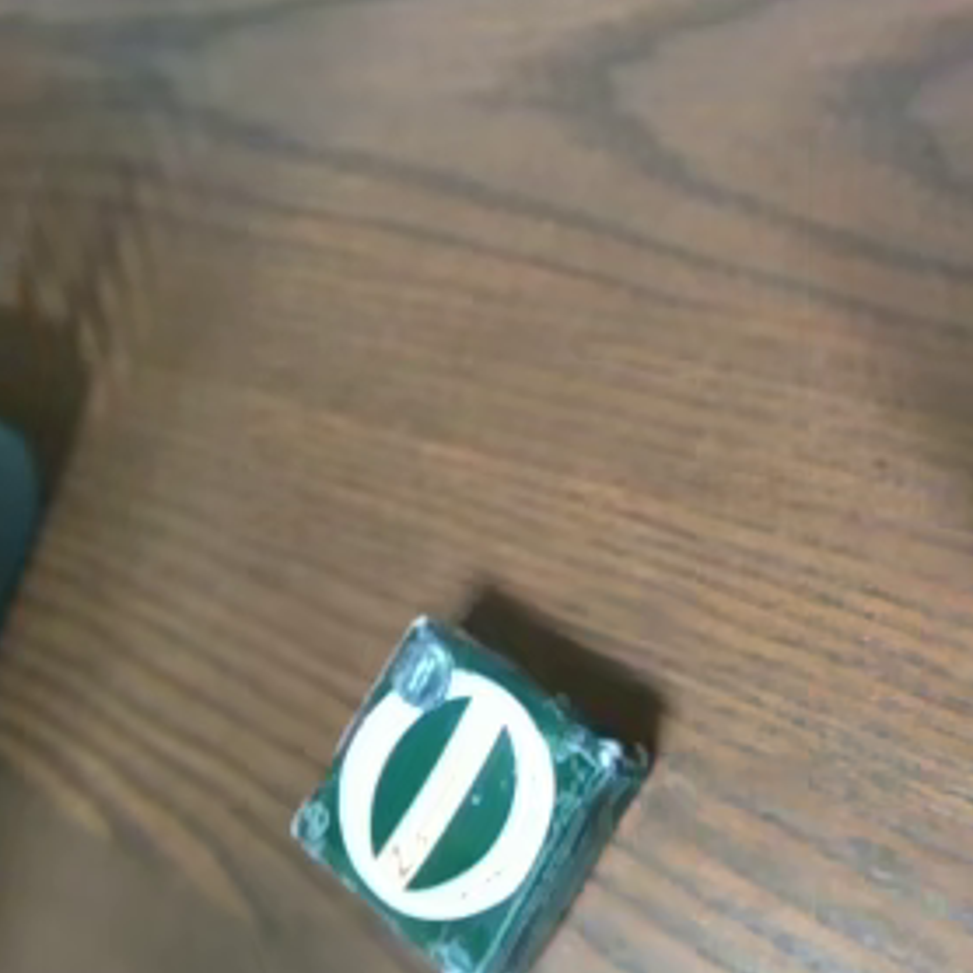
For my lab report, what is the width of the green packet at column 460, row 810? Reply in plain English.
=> Looks like 0.065 m.
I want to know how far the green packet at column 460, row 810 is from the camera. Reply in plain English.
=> I'd estimate 0.258 m.
